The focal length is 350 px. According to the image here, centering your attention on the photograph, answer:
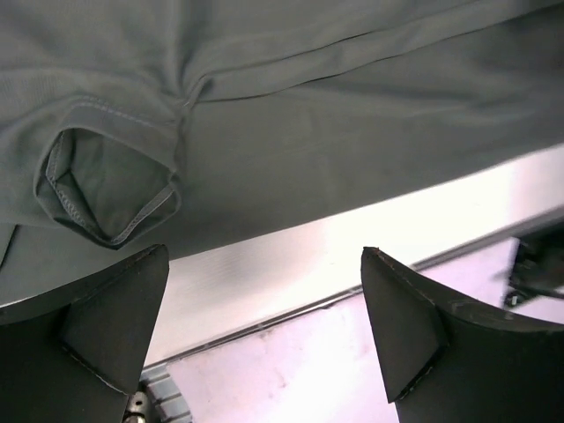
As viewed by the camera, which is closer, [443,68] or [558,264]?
[443,68]

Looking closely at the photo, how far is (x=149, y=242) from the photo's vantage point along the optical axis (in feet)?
0.854

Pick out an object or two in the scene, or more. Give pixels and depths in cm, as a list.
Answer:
- sleeve [106, 194]: 23.7 cm

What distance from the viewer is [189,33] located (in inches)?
8.33

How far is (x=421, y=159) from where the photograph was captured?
0.987 ft

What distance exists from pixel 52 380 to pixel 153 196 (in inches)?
7.20

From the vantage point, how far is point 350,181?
289 mm

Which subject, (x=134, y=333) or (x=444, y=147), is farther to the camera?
(x=444, y=147)

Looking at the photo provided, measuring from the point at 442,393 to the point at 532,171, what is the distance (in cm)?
35.8

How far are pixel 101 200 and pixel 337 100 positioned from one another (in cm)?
18.3

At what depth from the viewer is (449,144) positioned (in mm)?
302

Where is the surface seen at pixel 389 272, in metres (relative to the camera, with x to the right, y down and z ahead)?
(0.037, 0.019, 0.111)

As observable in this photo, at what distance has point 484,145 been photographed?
0.314 m

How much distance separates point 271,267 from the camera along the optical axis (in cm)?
30.1

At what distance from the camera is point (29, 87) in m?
0.200

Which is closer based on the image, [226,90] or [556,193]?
[226,90]

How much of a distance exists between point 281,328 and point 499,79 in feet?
0.956

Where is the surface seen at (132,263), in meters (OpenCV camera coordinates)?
(-0.049, 0.017, 0.118)
